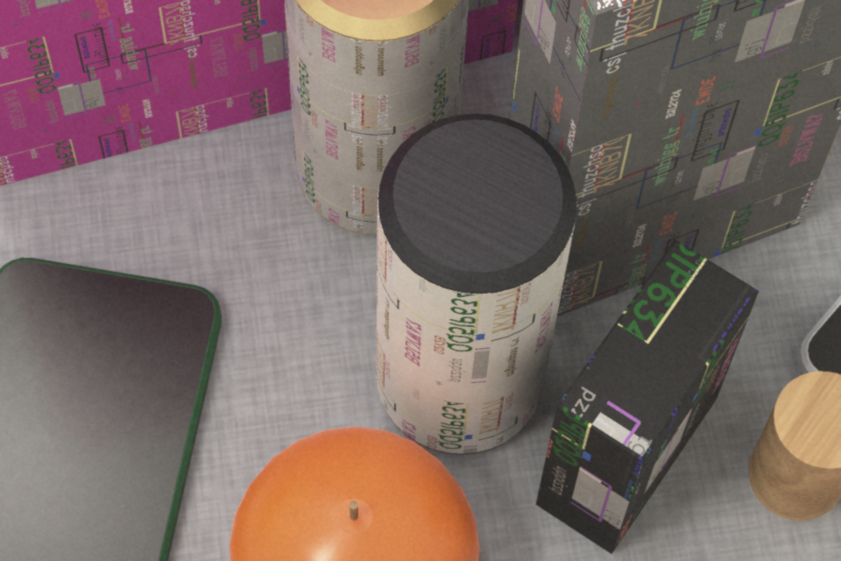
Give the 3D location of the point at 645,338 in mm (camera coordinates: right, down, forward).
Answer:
(63, 16, 632)

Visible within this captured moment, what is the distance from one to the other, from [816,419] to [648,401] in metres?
0.068

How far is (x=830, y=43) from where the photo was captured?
0.624m

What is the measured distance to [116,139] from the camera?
2.428 feet

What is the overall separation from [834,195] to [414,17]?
19.5 centimetres

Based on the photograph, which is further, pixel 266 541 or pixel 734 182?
pixel 734 182

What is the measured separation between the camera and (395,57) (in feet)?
2.070

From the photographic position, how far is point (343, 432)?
65.5 centimetres

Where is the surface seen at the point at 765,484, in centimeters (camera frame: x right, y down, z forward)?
(10.6, 6.2, 69.3)

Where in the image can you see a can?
[469,279]

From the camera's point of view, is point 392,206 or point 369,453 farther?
point 369,453

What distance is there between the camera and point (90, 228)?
2.426ft

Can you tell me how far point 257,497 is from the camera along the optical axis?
646 millimetres

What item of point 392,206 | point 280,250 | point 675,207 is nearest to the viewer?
point 392,206

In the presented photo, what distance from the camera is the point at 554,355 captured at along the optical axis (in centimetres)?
72.5

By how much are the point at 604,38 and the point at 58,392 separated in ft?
0.768

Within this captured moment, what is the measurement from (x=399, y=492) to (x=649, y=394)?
7.5 cm

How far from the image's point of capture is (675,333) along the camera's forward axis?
2.077 ft

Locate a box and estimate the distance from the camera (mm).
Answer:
[643,395], 625 mm
